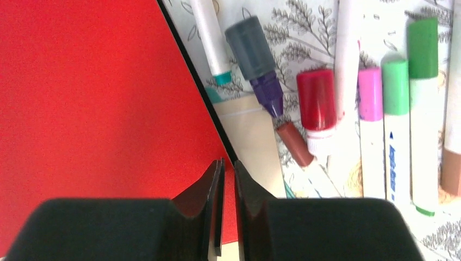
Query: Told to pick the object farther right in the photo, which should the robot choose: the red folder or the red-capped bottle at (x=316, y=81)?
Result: the red-capped bottle
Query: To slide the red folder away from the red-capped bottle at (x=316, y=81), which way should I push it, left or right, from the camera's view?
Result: left
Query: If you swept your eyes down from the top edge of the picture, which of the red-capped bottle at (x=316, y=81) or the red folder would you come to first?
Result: the red-capped bottle
